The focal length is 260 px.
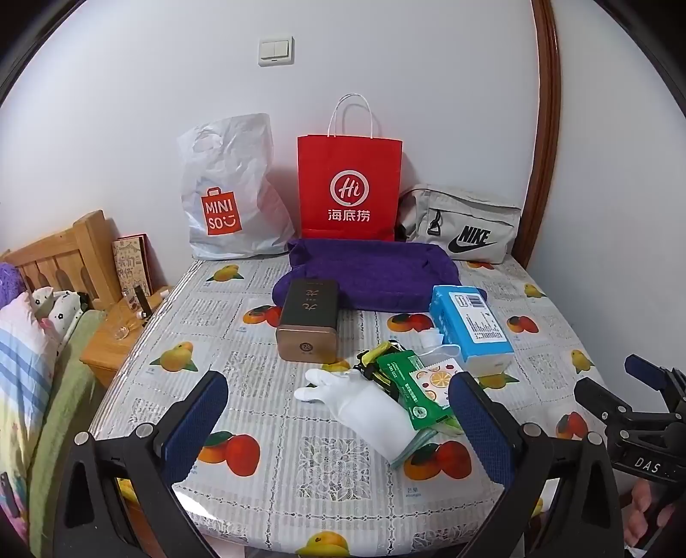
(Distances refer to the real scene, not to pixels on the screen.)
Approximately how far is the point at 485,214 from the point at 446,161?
7.32 inches

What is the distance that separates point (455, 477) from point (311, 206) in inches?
22.63

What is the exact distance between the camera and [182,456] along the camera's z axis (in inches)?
2.49

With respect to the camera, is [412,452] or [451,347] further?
[451,347]

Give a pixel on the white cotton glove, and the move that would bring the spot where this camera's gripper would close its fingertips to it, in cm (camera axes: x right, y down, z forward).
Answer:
(364, 408), offset (2.7, 8.2, 13.2)

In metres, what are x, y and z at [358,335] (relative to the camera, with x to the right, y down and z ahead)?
(0.031, 0.059, 0.412)

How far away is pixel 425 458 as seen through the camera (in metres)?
0.251

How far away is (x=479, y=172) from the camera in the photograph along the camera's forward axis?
0.629 metres

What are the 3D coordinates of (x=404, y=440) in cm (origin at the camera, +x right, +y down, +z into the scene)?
(6.7, 14.5, 23.6)

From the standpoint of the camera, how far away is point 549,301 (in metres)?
0.507

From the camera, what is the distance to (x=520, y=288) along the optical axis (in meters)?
0.546

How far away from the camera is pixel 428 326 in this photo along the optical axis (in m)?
0.431

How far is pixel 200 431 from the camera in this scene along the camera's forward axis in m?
0.078

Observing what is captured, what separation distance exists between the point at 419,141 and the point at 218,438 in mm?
757

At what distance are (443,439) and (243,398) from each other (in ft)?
0.840

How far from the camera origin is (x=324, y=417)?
29.4 cm

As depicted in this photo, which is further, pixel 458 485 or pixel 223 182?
pixel 223 182

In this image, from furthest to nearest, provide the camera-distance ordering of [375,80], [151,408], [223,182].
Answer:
1. [375,80]
2. [223,182]
3. [151,408]
